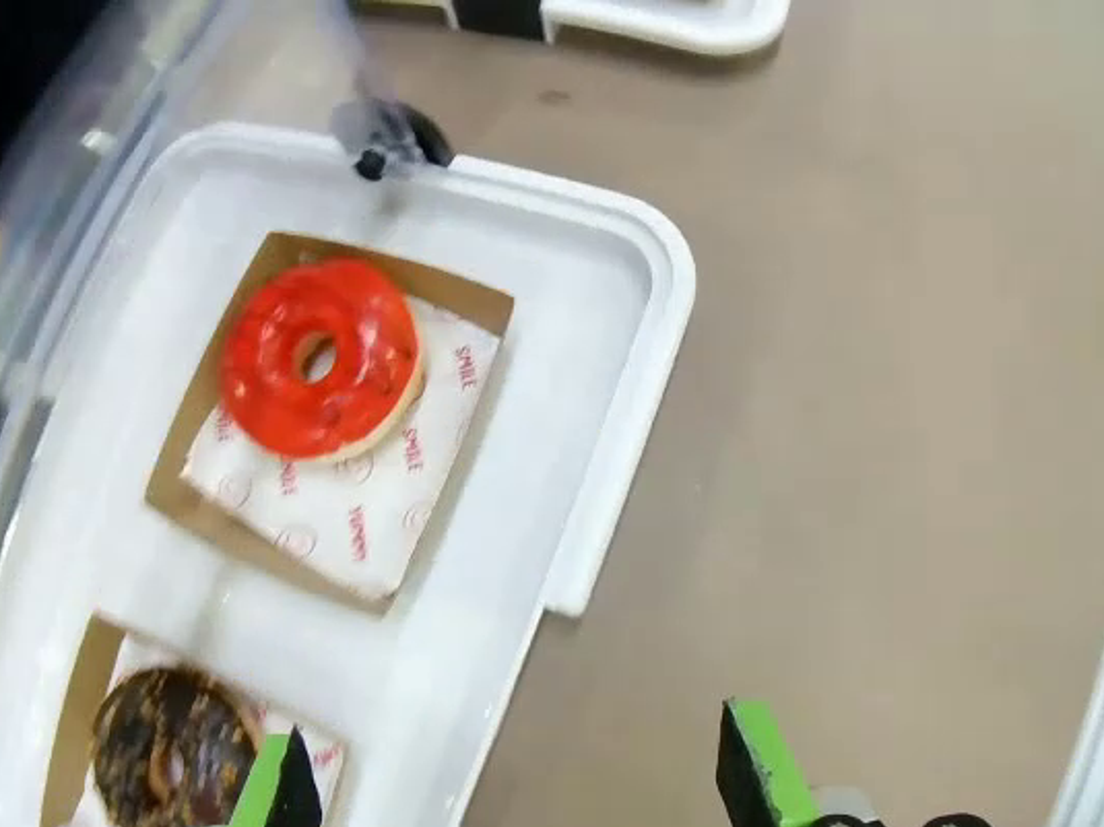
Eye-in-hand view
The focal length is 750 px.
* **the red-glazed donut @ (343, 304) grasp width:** 4 in
